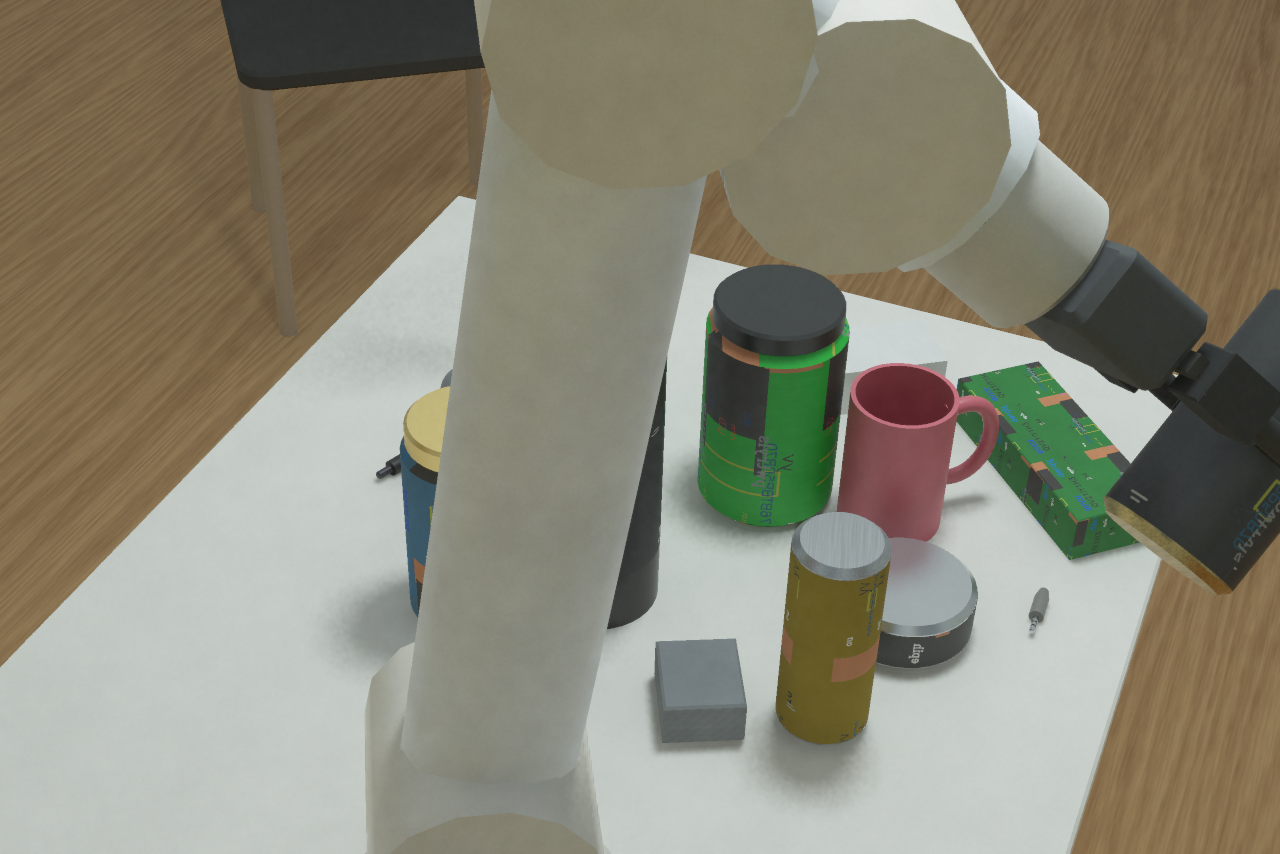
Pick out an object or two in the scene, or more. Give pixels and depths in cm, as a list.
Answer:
- can (925, 606): 110.8 cm
- box (1050, 456): 122.3 cm

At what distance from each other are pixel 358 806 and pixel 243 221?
234.4cm

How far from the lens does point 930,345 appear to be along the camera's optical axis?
51.70 inches

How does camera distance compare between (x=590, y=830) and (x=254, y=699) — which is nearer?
(x=590, y=830)

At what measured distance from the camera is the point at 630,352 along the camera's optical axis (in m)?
0.70

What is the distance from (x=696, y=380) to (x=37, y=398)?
1776mm

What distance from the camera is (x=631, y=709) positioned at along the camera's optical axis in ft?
3.56

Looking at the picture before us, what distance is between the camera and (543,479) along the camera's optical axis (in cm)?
72.2

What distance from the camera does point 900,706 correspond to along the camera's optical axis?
3.585ft

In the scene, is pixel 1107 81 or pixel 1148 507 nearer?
pixel 1148 507

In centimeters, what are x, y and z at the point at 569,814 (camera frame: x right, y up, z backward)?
(-3.1, -17.0, -83.2)

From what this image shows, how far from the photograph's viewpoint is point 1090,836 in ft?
7.32

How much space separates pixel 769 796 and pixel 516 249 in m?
0.47

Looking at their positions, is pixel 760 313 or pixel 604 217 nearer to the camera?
pixel 604 217

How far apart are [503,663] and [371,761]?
13.2 centimetres

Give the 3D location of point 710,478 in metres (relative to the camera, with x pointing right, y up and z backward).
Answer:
(0.045, -0.033, -1.207)

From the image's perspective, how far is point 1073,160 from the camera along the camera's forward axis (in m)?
3.47

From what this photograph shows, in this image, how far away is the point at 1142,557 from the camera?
1.20 m
